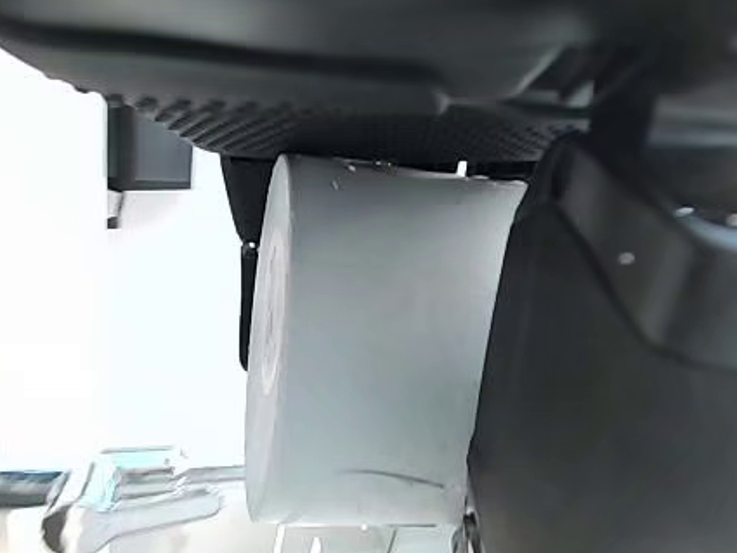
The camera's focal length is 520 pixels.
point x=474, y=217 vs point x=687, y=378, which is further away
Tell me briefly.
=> Point x=474, y=217.
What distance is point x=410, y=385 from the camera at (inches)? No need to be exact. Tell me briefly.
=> 3 inches.
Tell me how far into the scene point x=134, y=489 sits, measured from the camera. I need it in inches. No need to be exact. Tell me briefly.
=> Maybe 14 inches.
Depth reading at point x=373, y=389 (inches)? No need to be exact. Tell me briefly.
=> The depth is 3 inches.
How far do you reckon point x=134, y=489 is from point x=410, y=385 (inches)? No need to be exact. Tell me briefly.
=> Estimated: 14 inches.
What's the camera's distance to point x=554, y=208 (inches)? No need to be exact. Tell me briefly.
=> Depth: 2 inches.
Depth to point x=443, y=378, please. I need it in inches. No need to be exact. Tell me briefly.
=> About 3 inches.
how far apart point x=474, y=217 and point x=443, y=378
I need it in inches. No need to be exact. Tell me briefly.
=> Looks like 1 inch.
